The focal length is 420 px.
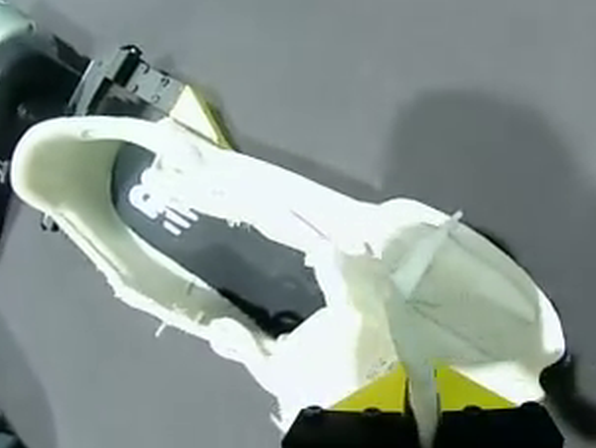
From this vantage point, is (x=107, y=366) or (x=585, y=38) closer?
(x=585, y=38)

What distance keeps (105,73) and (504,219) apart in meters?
0.261

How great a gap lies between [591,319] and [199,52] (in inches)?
12.21

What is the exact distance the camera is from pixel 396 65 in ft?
0.753

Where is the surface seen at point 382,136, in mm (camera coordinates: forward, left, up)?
(231, -47, 50)

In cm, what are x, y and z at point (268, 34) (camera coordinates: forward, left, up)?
(26.2, 2.6, 12.6)

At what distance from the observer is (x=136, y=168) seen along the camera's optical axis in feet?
0.785

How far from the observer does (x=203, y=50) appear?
281 mm

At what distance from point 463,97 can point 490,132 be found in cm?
2.6

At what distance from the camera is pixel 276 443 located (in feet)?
0.822

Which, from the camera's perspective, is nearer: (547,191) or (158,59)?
(547,191)

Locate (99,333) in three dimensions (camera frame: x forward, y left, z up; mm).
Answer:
(310, 170, -87)

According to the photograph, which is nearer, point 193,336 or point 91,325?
point 193,336

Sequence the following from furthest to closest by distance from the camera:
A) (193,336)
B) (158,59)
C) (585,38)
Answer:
(158,59) > (193,336) > (585,38)

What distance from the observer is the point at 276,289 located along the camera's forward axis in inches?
8.63

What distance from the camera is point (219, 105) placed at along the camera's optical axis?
0.892 ft

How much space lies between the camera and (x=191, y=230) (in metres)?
0.230

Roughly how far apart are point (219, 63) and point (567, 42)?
0.748ft

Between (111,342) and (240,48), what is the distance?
0.241 meters

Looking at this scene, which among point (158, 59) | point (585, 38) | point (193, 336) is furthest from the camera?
point (158, 59)

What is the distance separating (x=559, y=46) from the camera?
0.193 m

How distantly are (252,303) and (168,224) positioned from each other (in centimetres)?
6.6

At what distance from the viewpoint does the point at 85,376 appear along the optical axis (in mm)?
319
